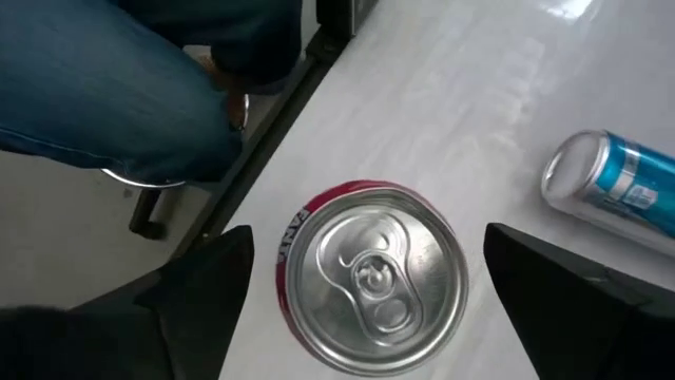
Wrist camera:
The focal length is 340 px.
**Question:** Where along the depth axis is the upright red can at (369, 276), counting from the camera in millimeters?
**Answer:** 102 mm.

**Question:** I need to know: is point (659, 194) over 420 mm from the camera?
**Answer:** Nope.

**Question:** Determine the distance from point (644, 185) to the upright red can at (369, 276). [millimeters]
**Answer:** 179 mm.

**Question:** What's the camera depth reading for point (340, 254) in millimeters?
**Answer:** 103 mm.

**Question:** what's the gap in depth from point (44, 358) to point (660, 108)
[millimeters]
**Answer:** 209 mm.

